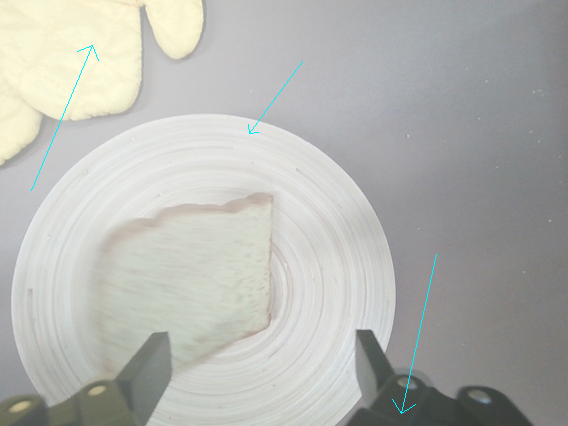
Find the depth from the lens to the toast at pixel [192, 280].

0.269 metres.

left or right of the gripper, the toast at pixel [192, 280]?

Left.

